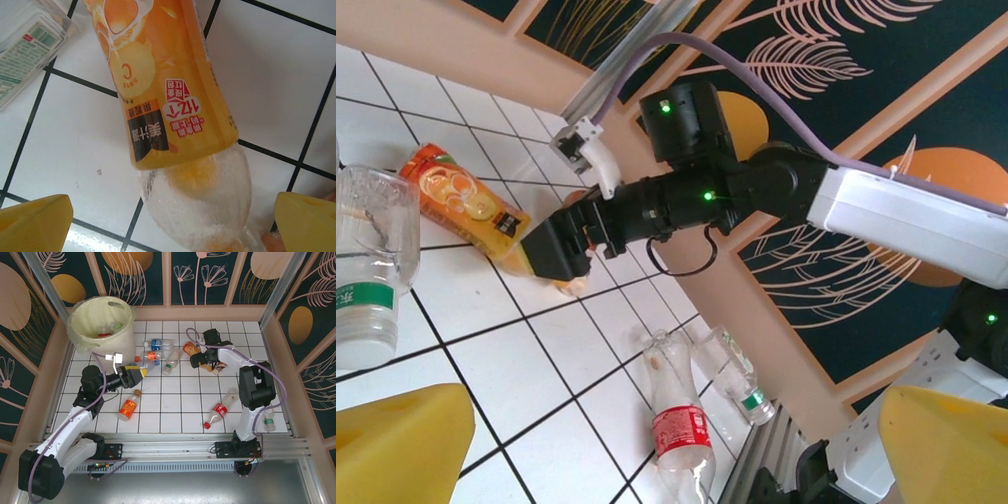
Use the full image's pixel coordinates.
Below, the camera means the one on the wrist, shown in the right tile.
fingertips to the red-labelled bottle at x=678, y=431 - 0.01 metres to the right, 0.30 metres down and 0.24 metres forward
